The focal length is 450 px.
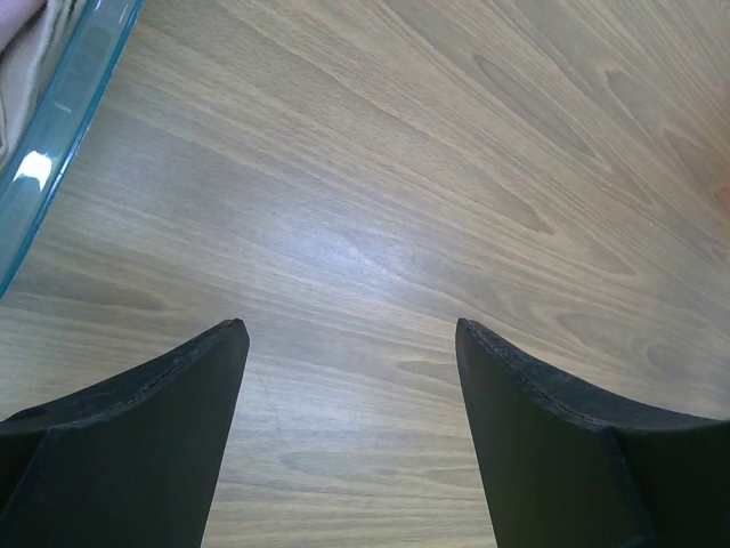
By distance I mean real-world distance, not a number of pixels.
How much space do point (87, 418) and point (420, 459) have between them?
0.272 metres

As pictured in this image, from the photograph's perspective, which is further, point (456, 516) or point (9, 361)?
point (456, 516)

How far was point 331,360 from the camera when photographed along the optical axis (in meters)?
0.267

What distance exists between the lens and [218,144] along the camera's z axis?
222 millimetres

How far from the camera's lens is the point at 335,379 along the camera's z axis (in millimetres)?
269

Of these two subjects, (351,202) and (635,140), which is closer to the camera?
(351,202)

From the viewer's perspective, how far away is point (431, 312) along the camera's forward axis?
0.303 m

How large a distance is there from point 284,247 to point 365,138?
3.22 inches

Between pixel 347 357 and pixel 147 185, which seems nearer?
pixel 147 185

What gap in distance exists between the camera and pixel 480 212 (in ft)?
1.045

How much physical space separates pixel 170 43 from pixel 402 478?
28.8 centimetres

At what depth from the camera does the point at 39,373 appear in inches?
7.60

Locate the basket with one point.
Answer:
(50, 148)

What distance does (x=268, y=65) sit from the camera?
232 millimetres

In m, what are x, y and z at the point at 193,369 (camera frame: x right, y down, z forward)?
(-0.041, 0.021, 0.105)

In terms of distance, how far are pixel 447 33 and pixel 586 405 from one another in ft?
0.923

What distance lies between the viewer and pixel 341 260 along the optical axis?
0.265m

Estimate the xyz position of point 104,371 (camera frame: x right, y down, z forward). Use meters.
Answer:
(-0.123, 0.042, 0.206)
